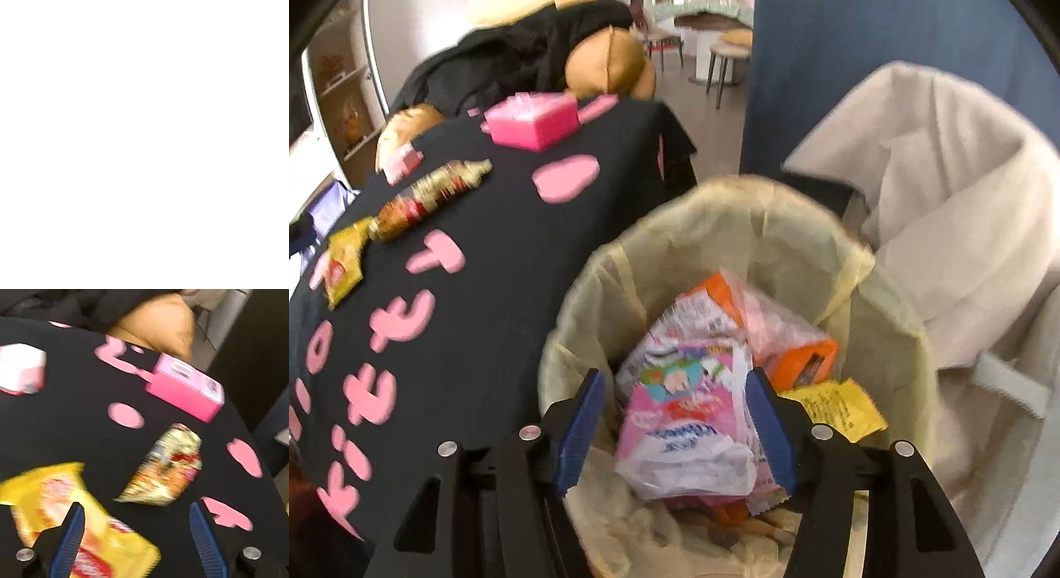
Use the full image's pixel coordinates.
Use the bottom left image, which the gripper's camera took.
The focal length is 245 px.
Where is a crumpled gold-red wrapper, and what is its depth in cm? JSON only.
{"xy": [164, 467], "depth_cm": 23.4}
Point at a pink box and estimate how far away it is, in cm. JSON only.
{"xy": [184, 386], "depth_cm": 34.3}
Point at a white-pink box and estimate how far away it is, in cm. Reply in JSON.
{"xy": [18, 372], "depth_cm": 23.8}
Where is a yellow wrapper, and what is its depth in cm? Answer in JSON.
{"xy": [110, 546], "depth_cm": 17.2}
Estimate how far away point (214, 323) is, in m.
2.56
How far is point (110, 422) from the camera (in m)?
0.29
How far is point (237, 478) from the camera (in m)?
0.31
